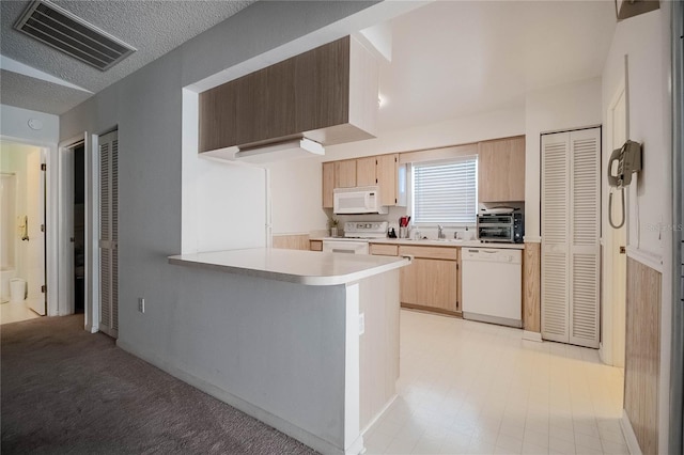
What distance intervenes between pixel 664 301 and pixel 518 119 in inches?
121

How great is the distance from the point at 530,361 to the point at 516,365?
0.19m

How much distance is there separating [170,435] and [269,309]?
2.73 feet

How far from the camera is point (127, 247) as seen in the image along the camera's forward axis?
105 inches

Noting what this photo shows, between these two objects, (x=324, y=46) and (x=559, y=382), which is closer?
(x=324, y=46)

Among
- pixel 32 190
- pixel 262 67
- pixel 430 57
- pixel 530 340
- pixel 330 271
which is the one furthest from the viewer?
pixel 32 190

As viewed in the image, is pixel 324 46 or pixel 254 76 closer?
pixel 324 46

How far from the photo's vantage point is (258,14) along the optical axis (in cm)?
179

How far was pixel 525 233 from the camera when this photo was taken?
3.19 m

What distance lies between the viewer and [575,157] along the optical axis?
2.93 metres

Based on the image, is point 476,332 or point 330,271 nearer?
point 330,271

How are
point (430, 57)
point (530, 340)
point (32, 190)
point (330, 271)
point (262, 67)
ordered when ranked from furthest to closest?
point (32, 190)
point (530, 340)
point (430, 57)
point (262, 67)
point (330, 271)

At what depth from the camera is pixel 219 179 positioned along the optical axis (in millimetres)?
2441

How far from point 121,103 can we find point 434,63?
2776 millimetres

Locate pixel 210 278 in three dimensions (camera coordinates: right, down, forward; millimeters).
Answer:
(-870, 334, 2039)

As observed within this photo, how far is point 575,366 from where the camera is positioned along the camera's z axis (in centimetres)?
250

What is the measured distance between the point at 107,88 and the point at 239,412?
3101mm

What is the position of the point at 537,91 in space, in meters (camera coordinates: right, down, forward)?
(1.96, -1.37, 3.10)

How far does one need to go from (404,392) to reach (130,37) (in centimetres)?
308

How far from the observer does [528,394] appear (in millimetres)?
2070

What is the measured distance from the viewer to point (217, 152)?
2230mm

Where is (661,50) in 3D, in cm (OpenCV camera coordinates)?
(124, -68, 120)

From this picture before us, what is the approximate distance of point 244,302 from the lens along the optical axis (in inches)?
72.7
